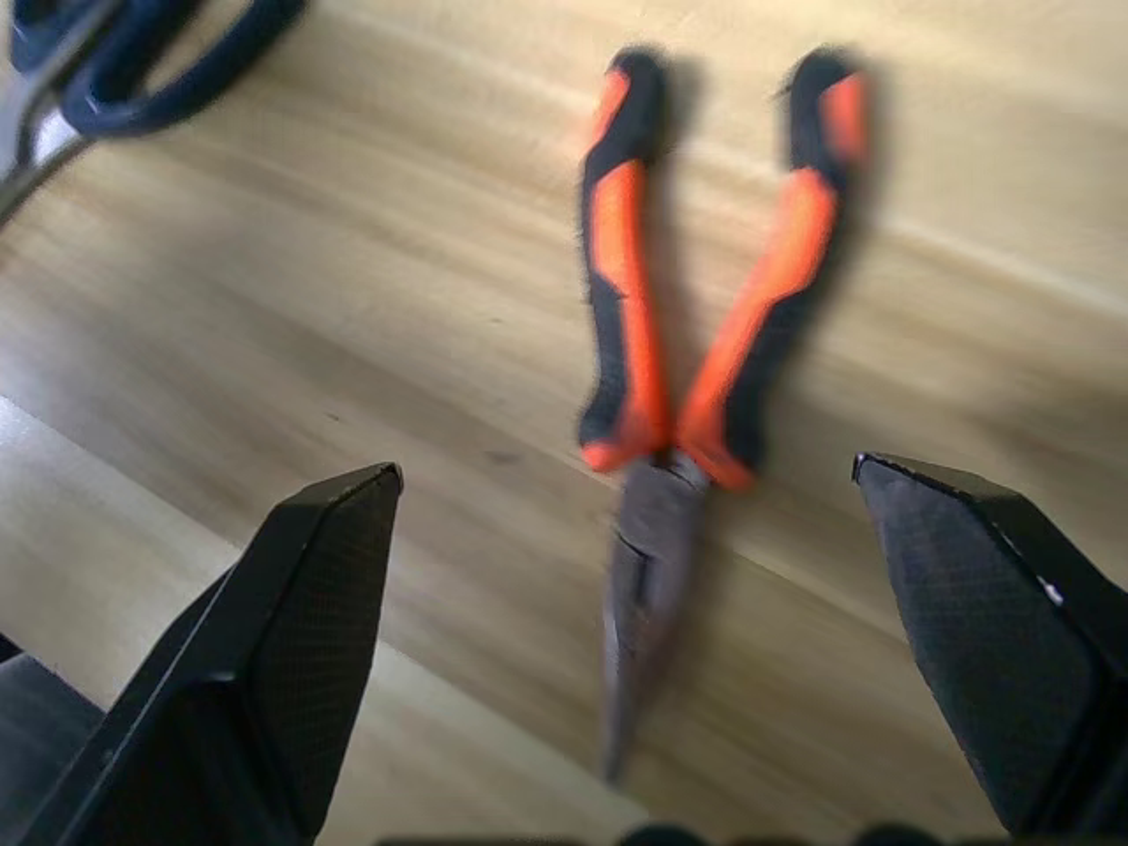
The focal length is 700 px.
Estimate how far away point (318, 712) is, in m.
0.072
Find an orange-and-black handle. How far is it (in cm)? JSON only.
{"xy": [718, 432], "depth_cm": 13.3}
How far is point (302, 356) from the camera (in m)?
0.180
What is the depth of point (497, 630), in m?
0.157
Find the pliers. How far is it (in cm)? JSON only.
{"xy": [672, 459], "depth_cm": 14.2}
